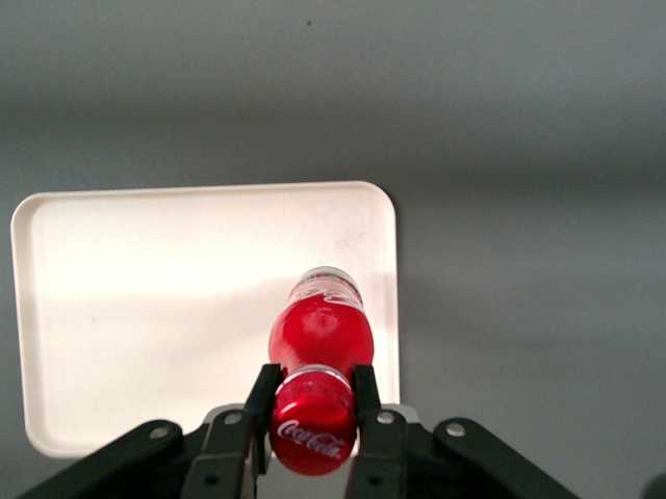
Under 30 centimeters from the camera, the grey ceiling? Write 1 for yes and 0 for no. grey ceiling not visible
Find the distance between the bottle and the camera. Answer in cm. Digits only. 16.0
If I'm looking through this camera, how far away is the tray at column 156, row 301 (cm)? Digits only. 39.8
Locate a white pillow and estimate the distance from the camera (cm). can't see any white pillow
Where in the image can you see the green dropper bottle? no green dropper bottle in view
